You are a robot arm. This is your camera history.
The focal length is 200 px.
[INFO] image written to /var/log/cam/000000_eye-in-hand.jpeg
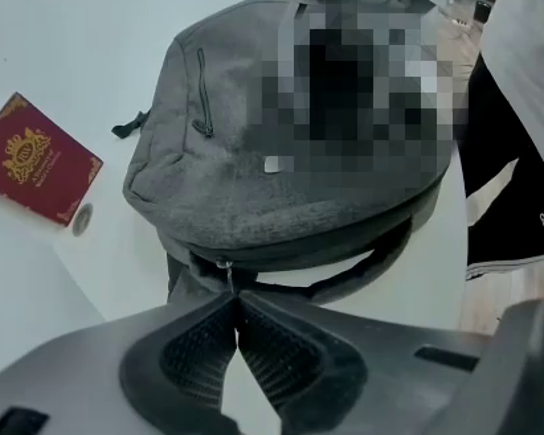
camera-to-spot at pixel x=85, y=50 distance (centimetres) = 21.6
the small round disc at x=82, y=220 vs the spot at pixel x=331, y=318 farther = small round disc at x=82, y=220
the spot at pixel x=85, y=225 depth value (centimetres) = 26.4
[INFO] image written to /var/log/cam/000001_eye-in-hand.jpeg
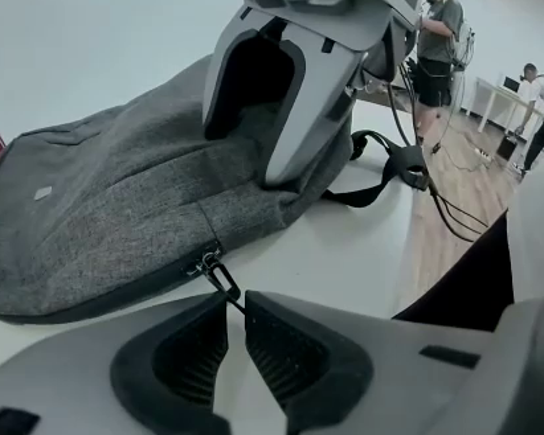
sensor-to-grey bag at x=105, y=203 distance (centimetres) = 10.0
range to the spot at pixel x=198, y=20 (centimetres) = 40.8
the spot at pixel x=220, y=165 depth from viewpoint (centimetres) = 13.7
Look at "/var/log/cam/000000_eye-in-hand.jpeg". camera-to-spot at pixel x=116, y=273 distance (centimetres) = 21.5
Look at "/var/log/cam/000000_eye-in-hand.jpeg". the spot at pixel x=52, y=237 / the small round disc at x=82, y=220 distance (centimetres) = 10.7
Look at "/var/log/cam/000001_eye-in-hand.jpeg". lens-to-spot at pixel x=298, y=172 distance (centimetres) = 13.0
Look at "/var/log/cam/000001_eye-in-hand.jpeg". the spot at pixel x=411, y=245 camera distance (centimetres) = 15.0
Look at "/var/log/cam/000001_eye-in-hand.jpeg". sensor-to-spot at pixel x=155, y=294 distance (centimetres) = 10.3
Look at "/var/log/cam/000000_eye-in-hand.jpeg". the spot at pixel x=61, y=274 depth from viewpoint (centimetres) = 23.7
